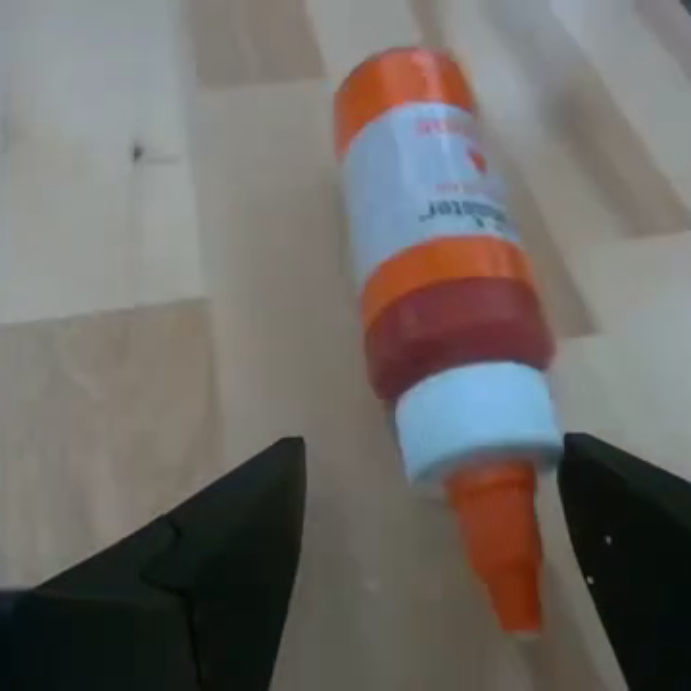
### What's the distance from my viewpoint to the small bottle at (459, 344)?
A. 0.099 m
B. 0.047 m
A

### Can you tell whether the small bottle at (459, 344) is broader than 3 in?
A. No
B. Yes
A

